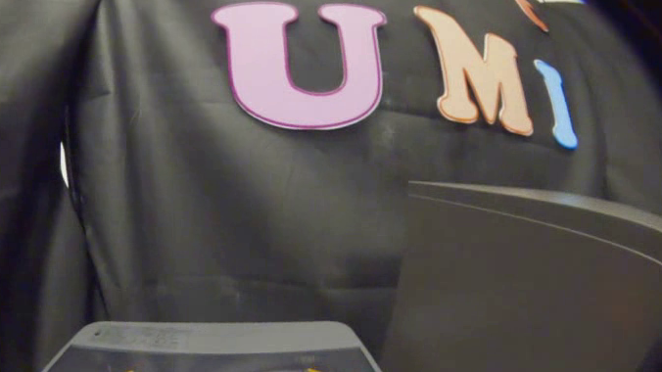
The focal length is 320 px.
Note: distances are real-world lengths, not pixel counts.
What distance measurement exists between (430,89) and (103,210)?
0.61m

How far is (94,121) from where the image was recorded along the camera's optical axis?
1.296 ft

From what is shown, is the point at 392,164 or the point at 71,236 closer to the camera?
the point at 71,236

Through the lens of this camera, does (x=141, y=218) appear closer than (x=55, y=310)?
No

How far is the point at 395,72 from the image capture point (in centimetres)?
54.5

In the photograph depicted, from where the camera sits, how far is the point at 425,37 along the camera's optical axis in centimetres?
56.7

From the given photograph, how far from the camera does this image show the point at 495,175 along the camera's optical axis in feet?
1.97

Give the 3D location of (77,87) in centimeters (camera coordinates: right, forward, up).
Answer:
(-38.0, 38.2, 21.4)

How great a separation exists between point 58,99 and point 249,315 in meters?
0.51

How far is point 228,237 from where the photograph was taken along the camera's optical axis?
0.47 meters

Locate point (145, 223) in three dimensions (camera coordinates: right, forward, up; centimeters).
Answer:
(-28.0, 42.7, -5.9)

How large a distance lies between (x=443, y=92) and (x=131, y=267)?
2.160 ft

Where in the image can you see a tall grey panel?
[524, 313]

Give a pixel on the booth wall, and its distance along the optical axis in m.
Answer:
(230, 225), 0.468 m

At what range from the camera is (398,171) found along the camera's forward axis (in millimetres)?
539

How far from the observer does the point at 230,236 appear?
1.537 ft

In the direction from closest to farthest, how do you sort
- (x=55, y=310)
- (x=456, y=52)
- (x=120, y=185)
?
(x=55, y=310) → (x=120, y=185) → (x=456, y=52)

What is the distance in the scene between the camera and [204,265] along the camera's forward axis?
0.46 metres

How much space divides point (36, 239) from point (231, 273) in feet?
1.01
